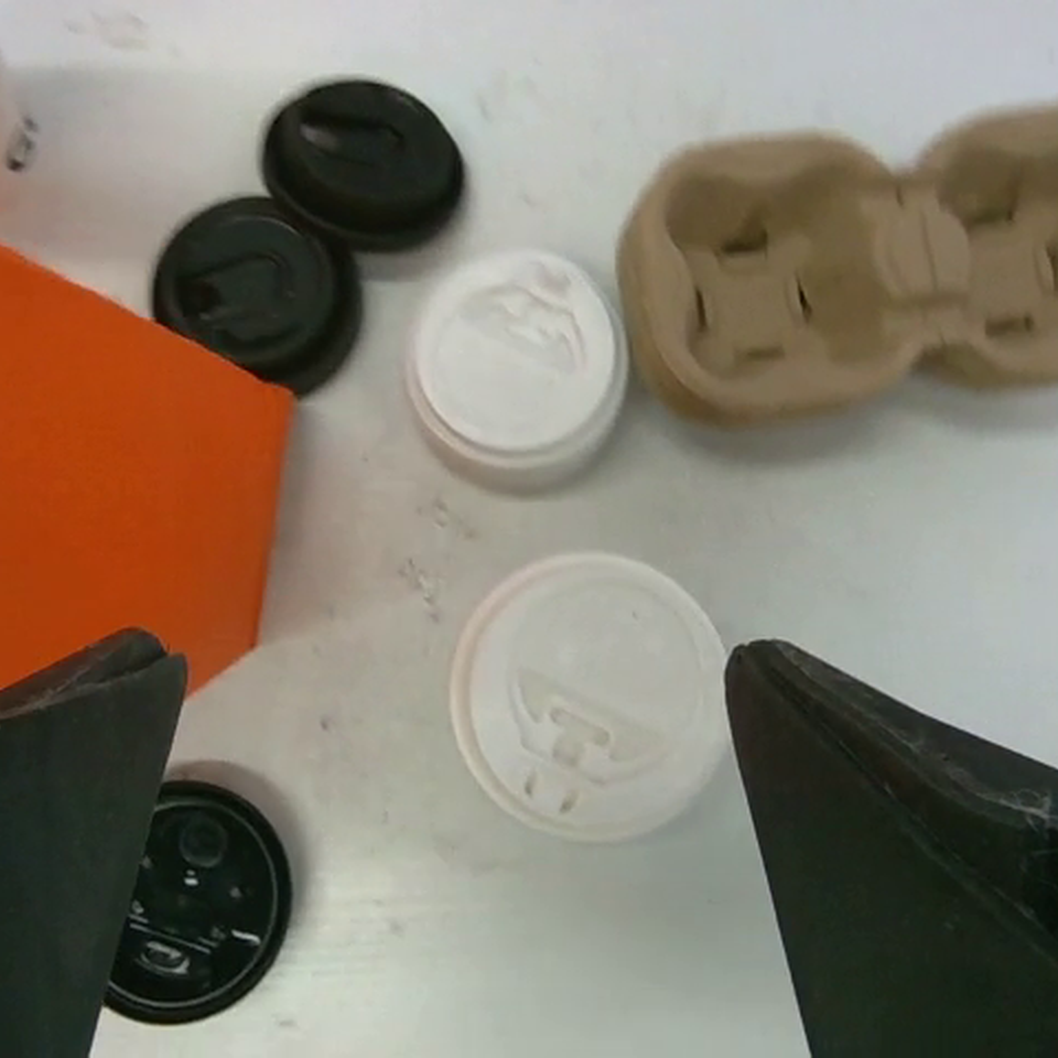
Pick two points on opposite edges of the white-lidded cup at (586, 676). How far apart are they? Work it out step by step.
Physical size ≈ 8.7 cm
Opposite edges: (580, 554), (596, 843)
Size in pixels = √((596 - 580)² + (843 - 554)²) = 289 px
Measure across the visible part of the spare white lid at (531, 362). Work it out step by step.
Physical size ≈ 8.6 cm
Opposite edges: (419, 418), (618, 319)
Size in pixels = √((618 - 419)² + (418 - 319)²) = 222 px
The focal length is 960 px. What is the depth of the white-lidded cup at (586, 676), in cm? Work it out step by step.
Depth = focal length × physical size / size in pixels = 960 × 8.7 / 289 = 28.9 cm
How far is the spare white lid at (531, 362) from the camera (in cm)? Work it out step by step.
Depth = focal length × physical size / size in pixels = 960 × 8.6 / 222 = 37.2 cm
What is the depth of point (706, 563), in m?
0.415
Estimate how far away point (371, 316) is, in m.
0.426
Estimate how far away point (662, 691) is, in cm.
29.0
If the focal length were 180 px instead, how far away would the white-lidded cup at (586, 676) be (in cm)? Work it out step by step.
Depth = focal length × physical size / size in pixels = 180 × 8.7 / 289 = 5.4 cm
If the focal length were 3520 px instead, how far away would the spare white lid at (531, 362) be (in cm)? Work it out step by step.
Depth = focal length × physical size / size in pixels = 3520 × 8.6 / 222 = 136.4 cm
